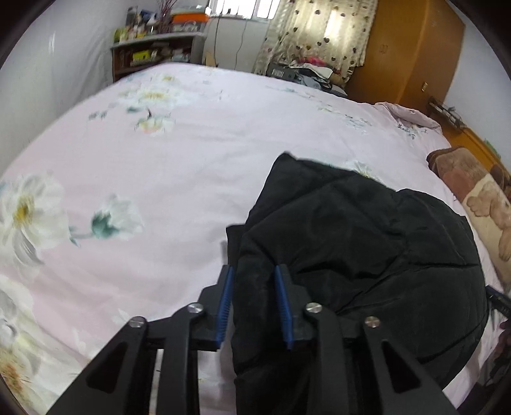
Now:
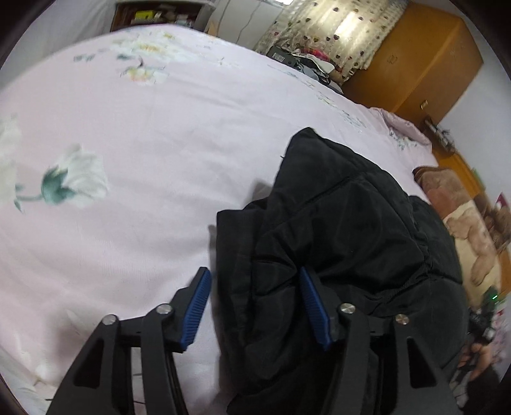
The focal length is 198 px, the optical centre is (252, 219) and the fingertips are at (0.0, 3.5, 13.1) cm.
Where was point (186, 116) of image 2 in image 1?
[195, 158]
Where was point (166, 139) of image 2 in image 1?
[181, 181]
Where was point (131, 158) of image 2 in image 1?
[157, 200]
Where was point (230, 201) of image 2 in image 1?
[237, 220]
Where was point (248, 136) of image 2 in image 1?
[249, 165]
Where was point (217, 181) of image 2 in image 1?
[225, 207]
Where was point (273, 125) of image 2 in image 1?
[272, 148]
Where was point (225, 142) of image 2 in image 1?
[230, 174]
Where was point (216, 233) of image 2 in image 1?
[226, 245]
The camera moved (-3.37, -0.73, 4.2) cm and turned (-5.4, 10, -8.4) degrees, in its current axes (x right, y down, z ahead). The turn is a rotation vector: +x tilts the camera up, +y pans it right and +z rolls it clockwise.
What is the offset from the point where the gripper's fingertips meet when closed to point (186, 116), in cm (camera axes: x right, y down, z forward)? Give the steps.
In image 1: (195, 158)
Lens distortion: too large to triangulate
Depth ≈ 19.3 cm
Right of the camera ≈ -7.5 cm
Down from the camera ≈ -11.6 cm
Offset = (right, down, depth) - fingertips = (-7.5, -11.6, 19.3) - (0.0, 3.5, 13.1) = (-7.5, -15.1, 6.2) cm
Between the fingers? no
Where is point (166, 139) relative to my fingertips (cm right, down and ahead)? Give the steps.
In image 1: (181, 181)
Lens distortion: too large to triangulate
Depth ≈ 16.4 cm
Right of the camera ≈ -8.1 cm
Down from the camera ≈ -7.6 cm
Offset = (right, down, depth) - fingertips = (-8.1, -7.6, 16.4) - (0.0, 3.5, 13.1) = (-8.1, -11.1, 3.3) cm
Between the fingers? no
